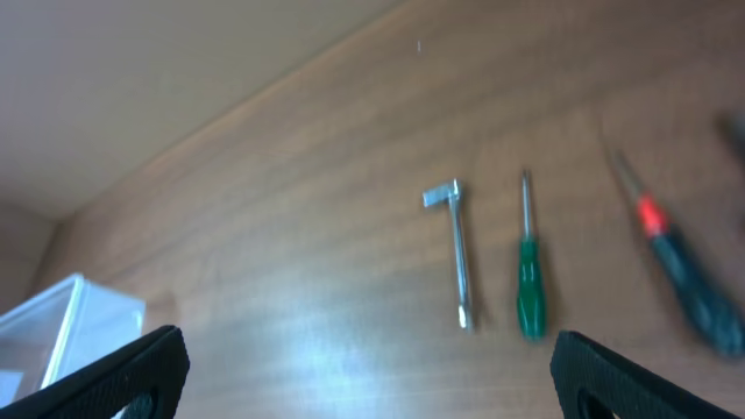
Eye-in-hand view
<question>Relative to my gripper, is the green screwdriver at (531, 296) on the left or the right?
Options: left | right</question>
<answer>right</answer>
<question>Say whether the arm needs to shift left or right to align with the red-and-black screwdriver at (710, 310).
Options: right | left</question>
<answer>right</answer>
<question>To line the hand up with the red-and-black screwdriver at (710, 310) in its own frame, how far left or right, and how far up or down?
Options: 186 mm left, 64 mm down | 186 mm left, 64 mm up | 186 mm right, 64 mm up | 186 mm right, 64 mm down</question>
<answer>186 mm right, 64 mm down</answer>
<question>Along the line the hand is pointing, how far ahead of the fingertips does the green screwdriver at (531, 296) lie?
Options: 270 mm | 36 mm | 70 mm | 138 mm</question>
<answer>138 mm</answer>
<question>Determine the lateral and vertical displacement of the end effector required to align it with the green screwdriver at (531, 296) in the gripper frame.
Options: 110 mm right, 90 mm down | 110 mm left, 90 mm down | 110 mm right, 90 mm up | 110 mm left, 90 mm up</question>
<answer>110 mm right, 90 mm down</answer>
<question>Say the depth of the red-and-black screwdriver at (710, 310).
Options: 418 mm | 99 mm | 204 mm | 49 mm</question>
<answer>204 mm</answer>
